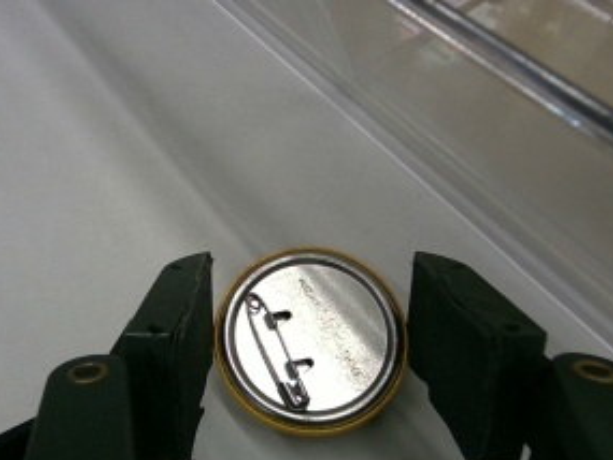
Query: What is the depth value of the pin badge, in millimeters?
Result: 88 millimetres
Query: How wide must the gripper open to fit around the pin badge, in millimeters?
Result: 36 millimetres
